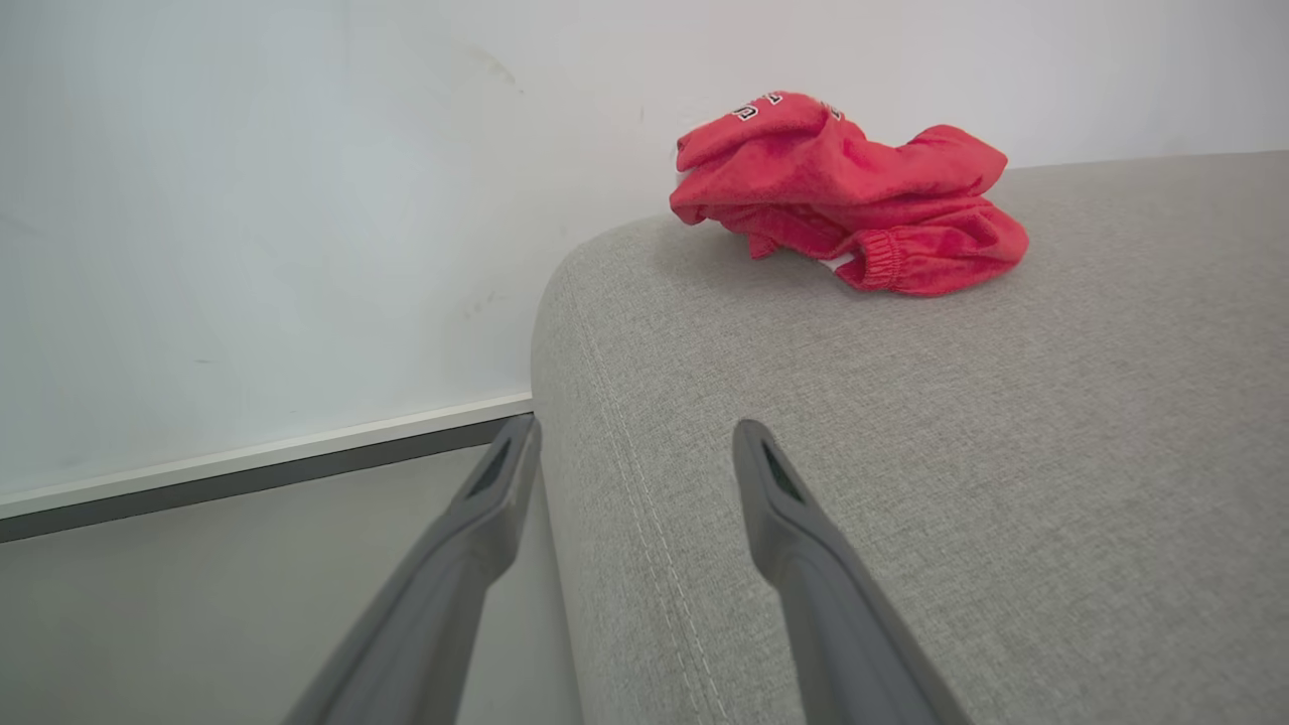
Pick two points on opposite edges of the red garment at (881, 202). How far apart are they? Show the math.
Real size ≈ 18.3 cm
Opposite edges: (677, 158), (1026, 234)
Apparent size = sqrt((1026 - 677)^2 + (234 - 158)^2) = 357 px
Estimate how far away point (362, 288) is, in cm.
49.4
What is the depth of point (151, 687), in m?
0.438
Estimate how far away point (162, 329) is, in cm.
46.2
